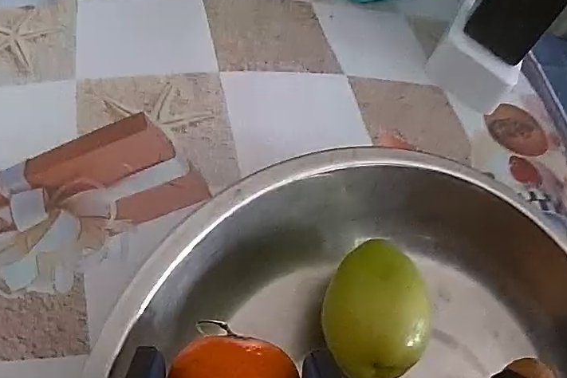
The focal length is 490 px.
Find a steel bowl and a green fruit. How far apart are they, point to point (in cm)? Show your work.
Steel bowl: at (187, 232), depth ≈ 15.1 cm
Green fruit: at (374, 311), depth ≈ 15.2 cm
Gap in the image plane ≈ 6.5 cm
Depth gap = 15.2 - 15.1 = 0.1 cm
Straight-line distance = sqrt(gap in the image plane^2 + depth gap^2) = sqrt(6.5^2 + 0.1^2) = 6.5 cm
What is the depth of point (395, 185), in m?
0.182
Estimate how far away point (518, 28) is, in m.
0.209
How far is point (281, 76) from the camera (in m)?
0.227
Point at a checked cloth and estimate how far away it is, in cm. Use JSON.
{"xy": [140, 45], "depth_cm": 22.1}
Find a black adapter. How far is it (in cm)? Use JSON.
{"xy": [522, 1], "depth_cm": 19.6}
